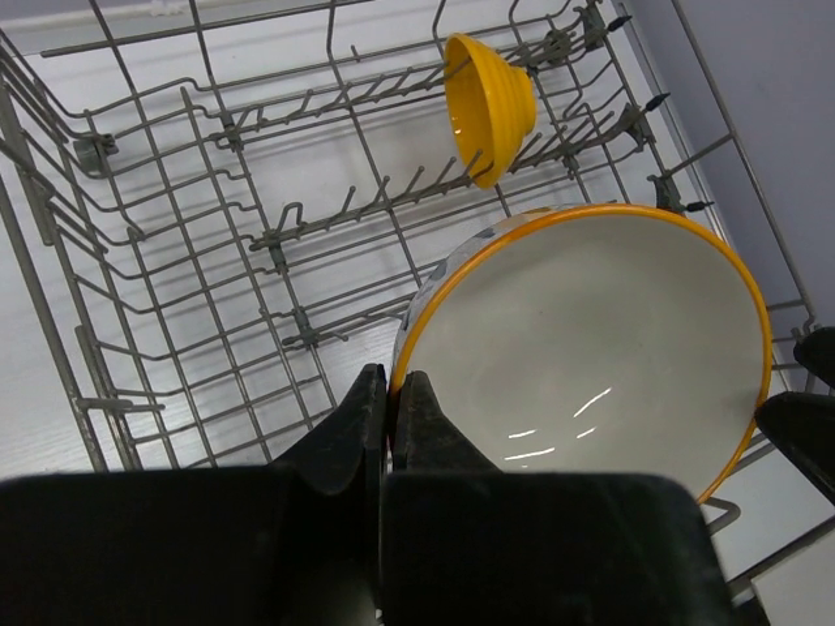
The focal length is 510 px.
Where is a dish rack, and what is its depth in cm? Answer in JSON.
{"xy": [236, 268], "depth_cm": 44.1}
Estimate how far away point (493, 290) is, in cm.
16.7
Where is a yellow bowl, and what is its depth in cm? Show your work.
Position in the image: (491, 103)
Endpoints: (479, 42), (504, 170)
Size in the image = √((504 - 479)² + (170 - 42)²) = 130 px
Actual size ≈ 9.4 cm
Distance from the camera = focal length · actual size / size in the image = 510 · 9.4 / 130 = 36.9 cm
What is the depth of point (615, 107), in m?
0.535
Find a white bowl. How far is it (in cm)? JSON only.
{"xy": [590, 338], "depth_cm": 17.8}
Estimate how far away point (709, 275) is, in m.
0.145
